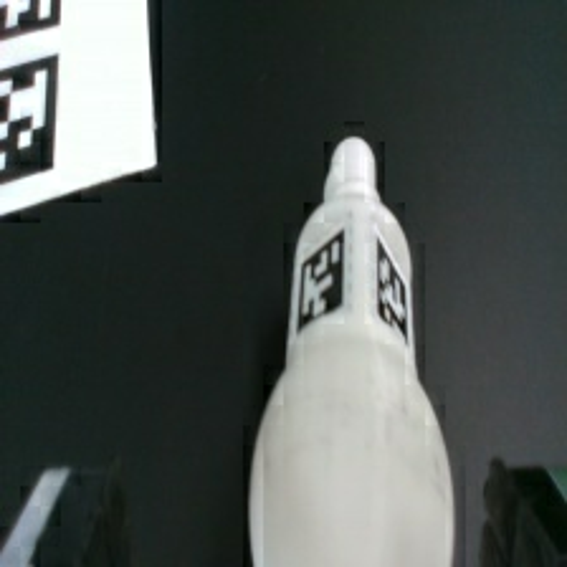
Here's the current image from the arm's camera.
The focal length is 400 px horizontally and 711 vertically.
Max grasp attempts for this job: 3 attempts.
which is nearer, pixel <216, 143> or pixel <370, 284> -> pixel <370, 284>
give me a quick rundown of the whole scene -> A white, rounded object with a narrow tip sits over a plain dark surface, with coded tags near its neck. Part of a white sheet with similar tags shows at the top left. Blurry gripper parts are visible in the bottom corners.
Which has more distance from the camera: pixel <479, 69> or pixel <165, 431>? -> pixel <479, 69>
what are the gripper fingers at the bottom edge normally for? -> They're normally used to grasp and hold objects.
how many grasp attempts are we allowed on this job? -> The limit is 3 attempts.
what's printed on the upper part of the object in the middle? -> It has black-and-white square coded tags on it.
How far from the camera would you say the white bulb at <355, 380> is, in centimetres? Roughly is fine. Leave out the unit. -> 11
